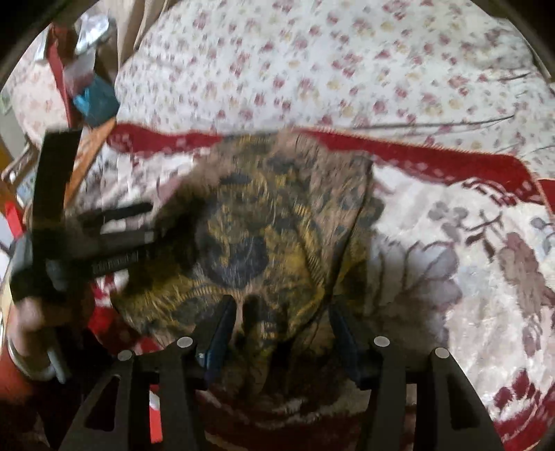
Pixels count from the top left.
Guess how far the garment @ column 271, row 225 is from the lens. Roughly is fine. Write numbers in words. seventeen centimetres
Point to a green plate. can't see any green plate
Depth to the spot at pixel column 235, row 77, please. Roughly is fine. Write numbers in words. thirty-nine centimetres
